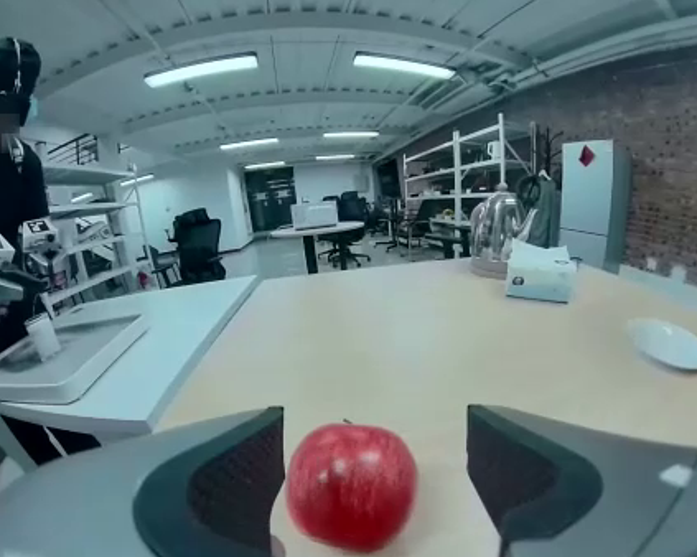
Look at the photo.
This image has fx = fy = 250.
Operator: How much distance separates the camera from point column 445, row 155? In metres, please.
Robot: 4.224 m
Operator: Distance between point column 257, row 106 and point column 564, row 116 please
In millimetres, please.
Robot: 4268 mm
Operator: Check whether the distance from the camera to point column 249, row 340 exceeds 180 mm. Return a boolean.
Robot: true
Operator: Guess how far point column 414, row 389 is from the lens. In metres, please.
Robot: 0.251 m
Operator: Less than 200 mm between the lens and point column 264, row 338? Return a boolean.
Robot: false
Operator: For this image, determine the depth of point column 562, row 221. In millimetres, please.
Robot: 1927 mm
